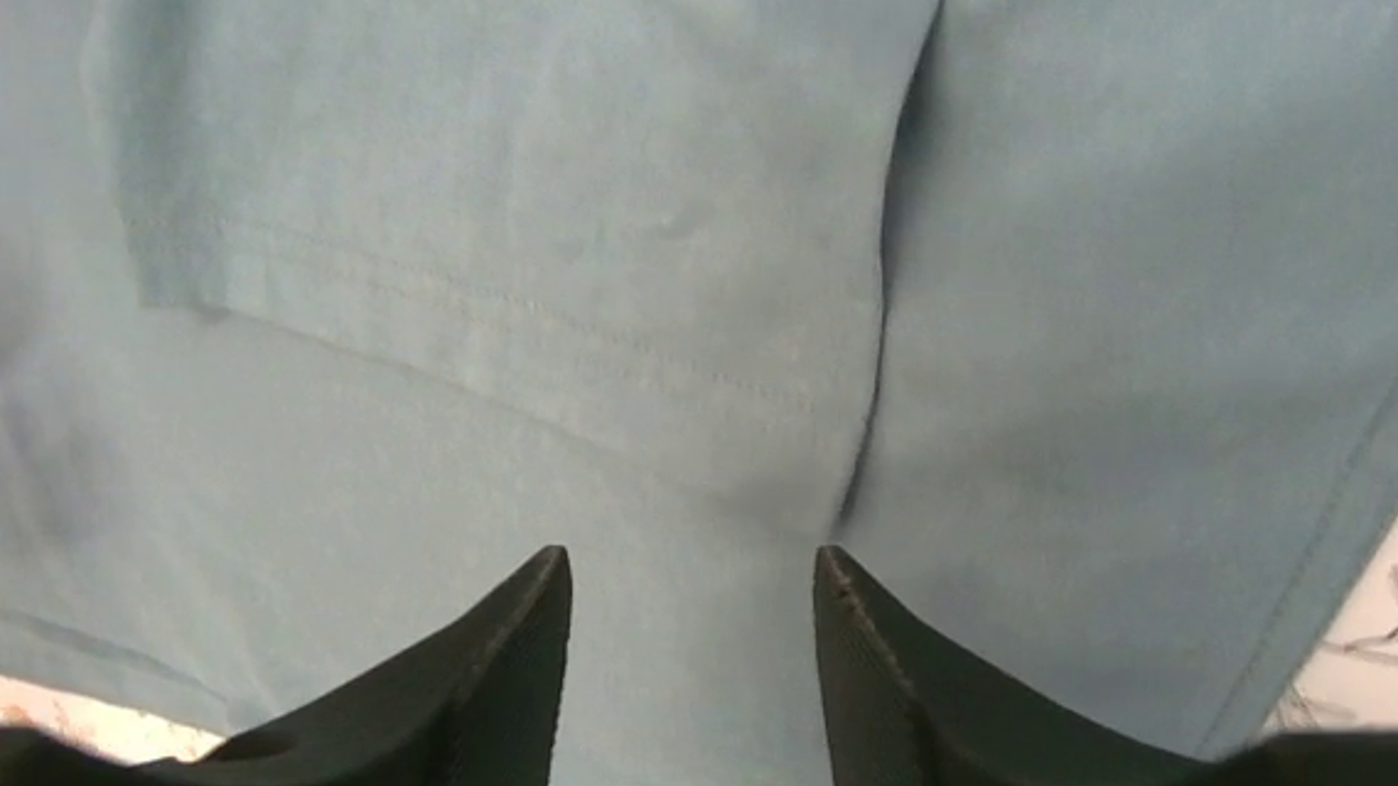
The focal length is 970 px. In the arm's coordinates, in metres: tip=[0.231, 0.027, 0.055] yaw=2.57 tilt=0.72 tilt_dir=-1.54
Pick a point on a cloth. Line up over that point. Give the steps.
Cloth: at (1033, 192)
Spot straight below the gripper: (796, 480)
Gap right in the image ≈ 0.039 m
Gap up in the image ≈ 0.055 m
Image right, in the arm's axes = (cos(yaw), sin(yaw)) = (cos(2.57), sin(2.57)) = (-0.841, 0.541)
Image up, in the arm's axes = (-sin(yaw), cos(yaw)) = (-0.541, -0.841)
Move = gap right * image right + gap up * image up = 0.039 * (-0.841, 0.541) + 0.055 * (-0.541, -0.841) = (-0.063, -0.025) m
Target = tip + move = (0.231, 0.027) + (-0.063, -0.025) = (0.168, 0.002) m
Length of the move = sqrt((-0.063)^2 + (-0.025)^2) = 0.068 m
Lined up before the move (within 0.02 m)? 0.068 >= 0.02, so no
